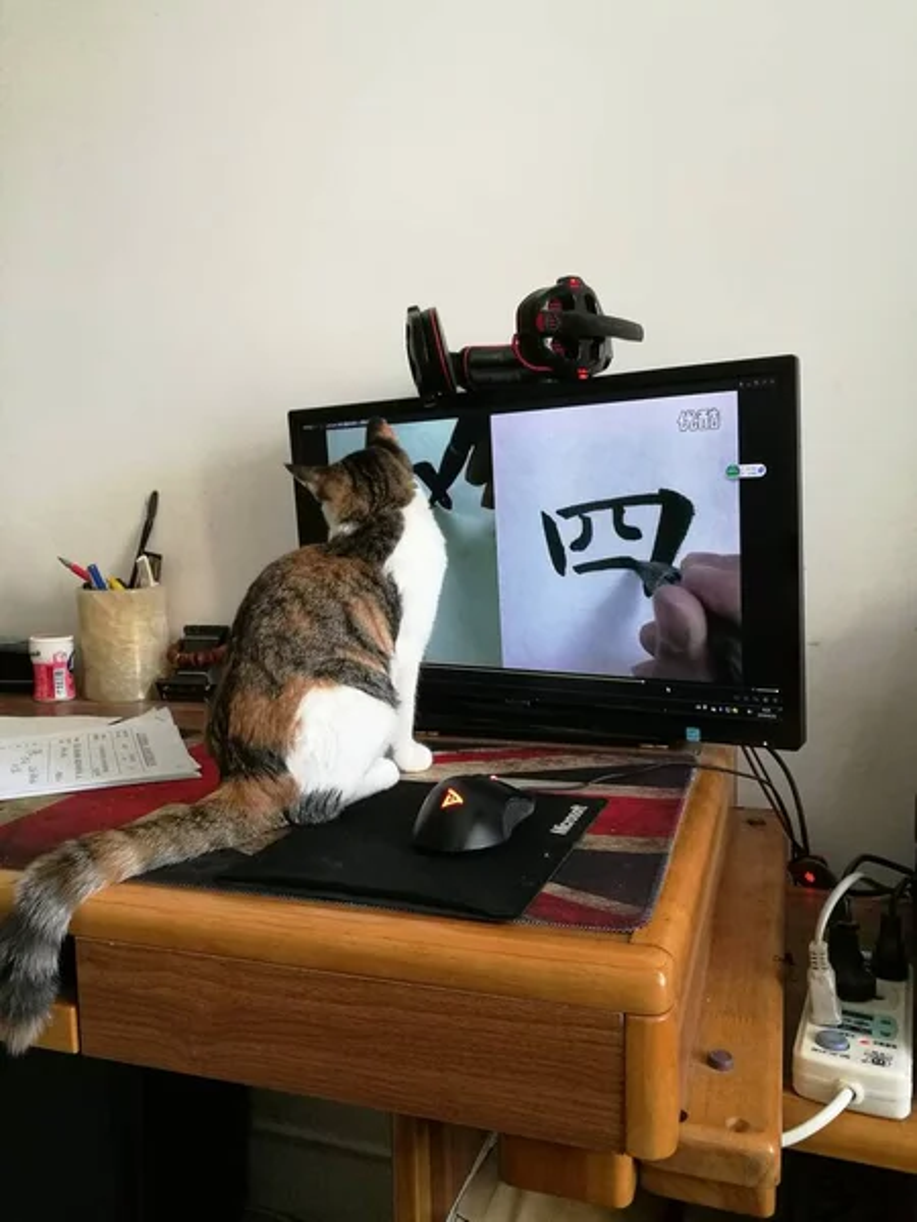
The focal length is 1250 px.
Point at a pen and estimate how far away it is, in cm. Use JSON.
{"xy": [145, 532], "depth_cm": 155.2}
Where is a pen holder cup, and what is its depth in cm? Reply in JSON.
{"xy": [123, 642], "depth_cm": 145.2}
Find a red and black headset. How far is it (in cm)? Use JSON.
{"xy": [532, 349], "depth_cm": 114.5}
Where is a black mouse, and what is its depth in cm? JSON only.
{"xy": [469, 815], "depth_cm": 93.4}
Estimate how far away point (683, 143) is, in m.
1.278
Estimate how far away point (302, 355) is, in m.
1.464
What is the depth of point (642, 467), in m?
1.136
